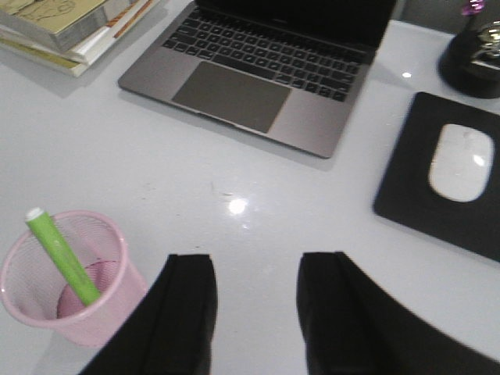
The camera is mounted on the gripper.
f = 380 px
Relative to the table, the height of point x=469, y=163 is 2.5cm.
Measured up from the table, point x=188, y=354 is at 29.3cm.
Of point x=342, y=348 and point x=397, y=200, point x=397, y=200 is lower.
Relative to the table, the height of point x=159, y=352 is 29.2cm.
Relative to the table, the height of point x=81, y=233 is 7.3cm.
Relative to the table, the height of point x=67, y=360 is 0.0cm.
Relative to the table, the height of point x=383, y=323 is 29.2cm.
